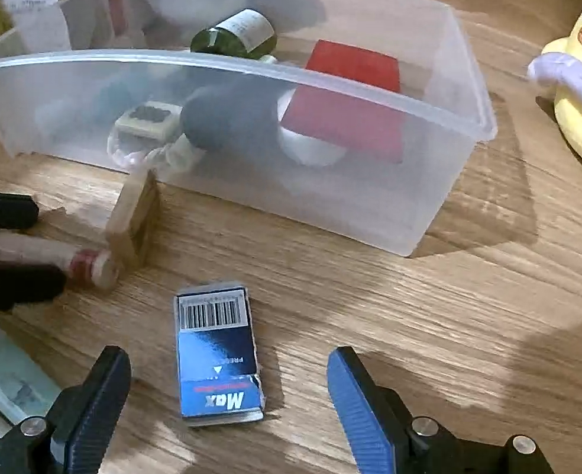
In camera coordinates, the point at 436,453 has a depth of 0.065 meters.
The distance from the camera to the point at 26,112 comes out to 0.155 meters.
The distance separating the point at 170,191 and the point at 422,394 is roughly 0.145 meters.
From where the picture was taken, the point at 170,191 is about 0.173 meters away.
